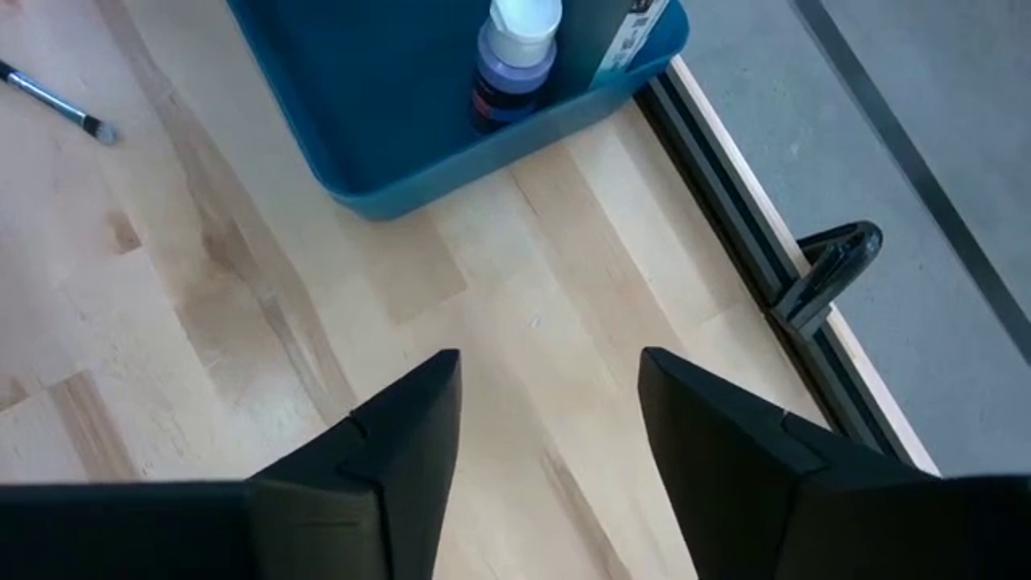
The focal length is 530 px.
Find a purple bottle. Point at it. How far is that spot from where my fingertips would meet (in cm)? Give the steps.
Where the fingertips would meet: at (563, 375), depth ~ 10.9 cm
Purple bottle: at (517, 49), depth ~ 20.2 cm
Ahead = object depth - fingertip depth = 20.2 - 10.9 = 9.3 cm
Right of the fingertips ~ -0.8 cm
Down from the fingertips ~ -11.0 cm
Straight-line distance = sqrt(ahead**2 + right**2 + down**2) = sqrt(9.3**2 + (-0.8)**2 + (-11.0)**2) = 14.4 cm
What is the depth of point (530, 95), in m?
0.235
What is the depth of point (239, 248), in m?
0.262
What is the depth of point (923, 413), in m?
1.216
